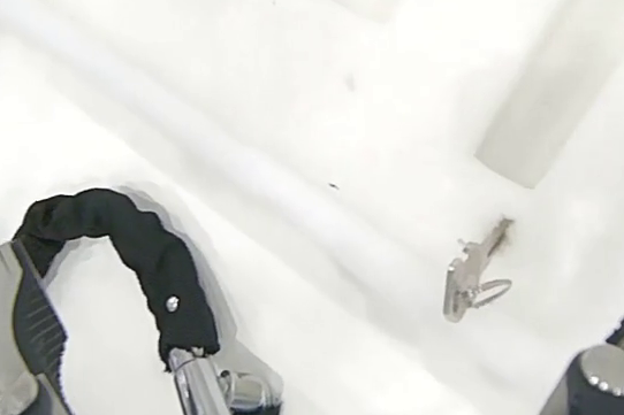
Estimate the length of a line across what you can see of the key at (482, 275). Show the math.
Physical size: about 2.1 cm
Edge pixels: (463, 248), (498, 297)
Size in pixels = sqrt((498 - 463)^2 + (297 - 248)^2) = 60 px
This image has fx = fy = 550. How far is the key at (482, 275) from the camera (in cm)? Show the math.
Distance from the camera = focal length * physical size / size in pixels = 550 * 2.1 / 60 = 19.2 cm
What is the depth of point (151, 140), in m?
0.280
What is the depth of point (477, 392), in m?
0.217
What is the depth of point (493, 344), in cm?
21.4
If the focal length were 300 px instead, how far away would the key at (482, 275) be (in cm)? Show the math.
Distance from the camera = focal length * physical size / size in pixels = 300 * 2.1 / 60 = 10.5 cm
